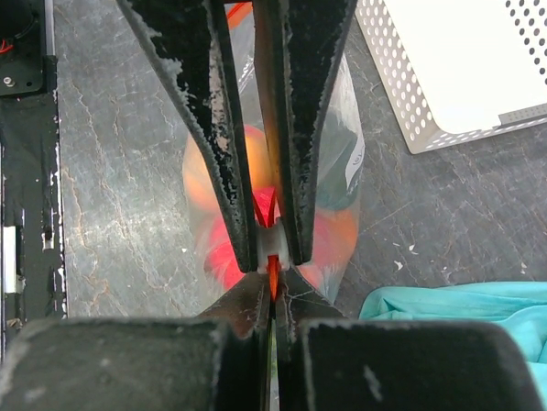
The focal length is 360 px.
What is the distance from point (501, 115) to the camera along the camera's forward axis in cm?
34.6

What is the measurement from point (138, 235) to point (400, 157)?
0.311m

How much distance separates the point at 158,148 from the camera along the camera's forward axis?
16.23 inches

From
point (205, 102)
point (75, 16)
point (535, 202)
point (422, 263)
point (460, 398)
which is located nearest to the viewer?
point (460, 398)

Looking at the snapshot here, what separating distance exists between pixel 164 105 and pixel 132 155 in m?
0.071

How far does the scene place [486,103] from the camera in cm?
44.1

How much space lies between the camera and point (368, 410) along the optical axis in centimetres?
2.9

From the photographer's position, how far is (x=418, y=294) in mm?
371

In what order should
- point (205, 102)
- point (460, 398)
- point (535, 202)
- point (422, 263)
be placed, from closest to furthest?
point (460, 398), point (205, 102), point (422, 263), point (535, 202)

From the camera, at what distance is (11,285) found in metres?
0.365

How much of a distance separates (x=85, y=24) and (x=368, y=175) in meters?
0.401

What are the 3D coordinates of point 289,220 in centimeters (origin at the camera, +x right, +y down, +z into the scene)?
(0.4, 0.4, 8.9)

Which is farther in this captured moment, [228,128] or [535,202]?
[535,202]

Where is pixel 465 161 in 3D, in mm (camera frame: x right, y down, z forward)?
(230, -52, 423)

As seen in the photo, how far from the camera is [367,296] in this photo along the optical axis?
0.374 m

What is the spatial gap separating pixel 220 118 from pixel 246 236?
3.2cm

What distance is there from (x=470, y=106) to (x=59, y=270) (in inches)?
20.04

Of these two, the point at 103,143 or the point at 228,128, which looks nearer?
the point at 228,128

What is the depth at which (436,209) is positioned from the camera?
15.96 inches

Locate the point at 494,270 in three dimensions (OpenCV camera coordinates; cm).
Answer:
(24.5, 7.2, 38.9)

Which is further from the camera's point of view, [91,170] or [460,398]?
[91,170]

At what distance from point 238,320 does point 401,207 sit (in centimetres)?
36.2

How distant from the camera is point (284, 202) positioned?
0.086 meters
